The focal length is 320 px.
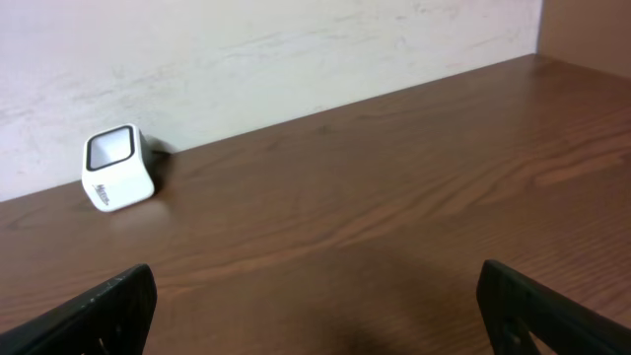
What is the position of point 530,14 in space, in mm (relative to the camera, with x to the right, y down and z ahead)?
(401, -297, 582)

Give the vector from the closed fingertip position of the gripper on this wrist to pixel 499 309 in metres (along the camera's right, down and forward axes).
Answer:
(0.051, 0.001, -0.009)

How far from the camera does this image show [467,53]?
23.61 inches

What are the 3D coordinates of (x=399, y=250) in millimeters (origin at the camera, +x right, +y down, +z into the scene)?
(81, 69, 296)

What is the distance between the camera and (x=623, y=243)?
0.830 feet

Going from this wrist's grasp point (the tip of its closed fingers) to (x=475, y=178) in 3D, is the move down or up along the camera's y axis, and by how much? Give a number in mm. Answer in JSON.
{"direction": "up", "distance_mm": 32}

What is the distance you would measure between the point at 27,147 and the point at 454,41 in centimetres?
78.2

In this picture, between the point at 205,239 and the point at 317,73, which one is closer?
the point at 205,239

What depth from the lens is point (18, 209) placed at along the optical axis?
0.557m

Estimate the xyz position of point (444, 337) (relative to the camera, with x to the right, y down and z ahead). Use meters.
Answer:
(0.093, 0.114, 0.224)

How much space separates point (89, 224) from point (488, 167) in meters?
0.542

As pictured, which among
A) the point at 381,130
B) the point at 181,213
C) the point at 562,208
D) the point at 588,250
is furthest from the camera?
the point at 381,130

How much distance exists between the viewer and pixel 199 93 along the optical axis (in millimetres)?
554

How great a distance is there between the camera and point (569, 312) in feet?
0.213

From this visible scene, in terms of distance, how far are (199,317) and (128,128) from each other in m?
0.359

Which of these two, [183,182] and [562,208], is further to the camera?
[183,182]

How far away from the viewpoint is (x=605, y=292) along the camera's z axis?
0.738 ft

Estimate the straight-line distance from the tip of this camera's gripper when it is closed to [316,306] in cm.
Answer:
18.9

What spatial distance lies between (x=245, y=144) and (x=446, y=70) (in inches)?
15.93

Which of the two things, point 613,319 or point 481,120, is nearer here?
point 613,319

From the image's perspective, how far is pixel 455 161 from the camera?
0.390 metres

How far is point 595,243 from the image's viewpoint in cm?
25.7

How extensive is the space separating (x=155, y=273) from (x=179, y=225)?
0.076 m

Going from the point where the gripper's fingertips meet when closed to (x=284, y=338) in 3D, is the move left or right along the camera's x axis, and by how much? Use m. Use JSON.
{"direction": "left", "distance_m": 0.022}

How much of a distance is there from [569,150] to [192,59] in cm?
54.0

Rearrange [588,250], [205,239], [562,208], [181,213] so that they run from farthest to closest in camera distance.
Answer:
[181,213], [205,239], [562,208], [588,250]

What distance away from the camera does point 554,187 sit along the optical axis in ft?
1.039
